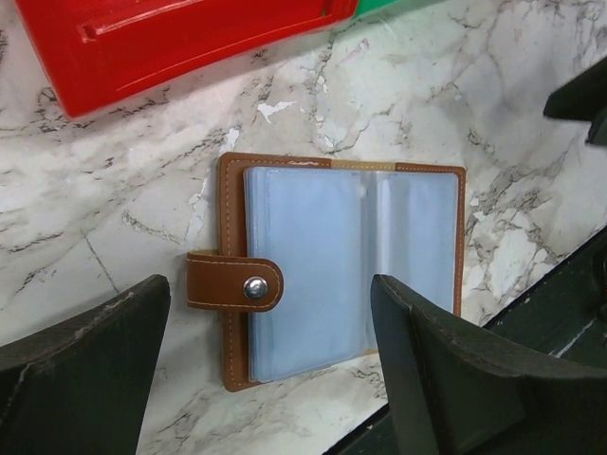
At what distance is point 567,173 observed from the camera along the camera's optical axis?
0.329m

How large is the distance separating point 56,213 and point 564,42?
0.360m

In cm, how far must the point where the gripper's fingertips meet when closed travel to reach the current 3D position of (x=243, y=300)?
1.8

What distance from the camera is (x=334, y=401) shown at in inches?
8.59

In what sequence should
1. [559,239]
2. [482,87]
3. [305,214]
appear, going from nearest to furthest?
[305,214] < [482,87] < [559,239]

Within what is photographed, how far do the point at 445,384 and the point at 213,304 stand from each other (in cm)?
10.0

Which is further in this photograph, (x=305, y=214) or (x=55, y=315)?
(x=305, y=214)

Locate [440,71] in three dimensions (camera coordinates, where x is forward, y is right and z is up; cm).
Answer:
(24.6, 8.1, 9.2)

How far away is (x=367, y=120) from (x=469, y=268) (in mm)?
123

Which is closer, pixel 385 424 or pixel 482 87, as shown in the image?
pixel 385 424

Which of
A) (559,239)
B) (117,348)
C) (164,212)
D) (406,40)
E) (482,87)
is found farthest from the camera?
(559,239)

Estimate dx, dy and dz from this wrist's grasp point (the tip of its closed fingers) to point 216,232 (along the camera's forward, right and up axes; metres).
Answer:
(0.029, -0.026, 0.018)

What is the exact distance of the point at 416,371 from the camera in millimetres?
101

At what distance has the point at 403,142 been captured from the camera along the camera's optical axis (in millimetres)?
233

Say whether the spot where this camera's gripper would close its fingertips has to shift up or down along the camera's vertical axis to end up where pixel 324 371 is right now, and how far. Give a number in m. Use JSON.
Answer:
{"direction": "down", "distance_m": 0.054}

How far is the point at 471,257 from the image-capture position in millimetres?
272

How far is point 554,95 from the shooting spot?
0.213 meters

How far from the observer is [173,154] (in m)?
0.166

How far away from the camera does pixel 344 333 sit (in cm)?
20.3

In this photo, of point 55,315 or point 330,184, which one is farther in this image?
point 330,184

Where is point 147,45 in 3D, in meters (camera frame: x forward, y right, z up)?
(0.122, -0.047, 0.055)

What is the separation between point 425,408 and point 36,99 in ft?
0.511

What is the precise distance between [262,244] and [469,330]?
3.87 inches

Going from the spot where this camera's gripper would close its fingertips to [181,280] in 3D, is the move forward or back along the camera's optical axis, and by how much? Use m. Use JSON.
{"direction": "forward", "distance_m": 0.022}

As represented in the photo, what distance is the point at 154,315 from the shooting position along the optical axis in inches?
5.06

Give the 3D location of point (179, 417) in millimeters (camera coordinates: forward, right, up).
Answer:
(173, -53, -82)

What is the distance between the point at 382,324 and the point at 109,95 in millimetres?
113
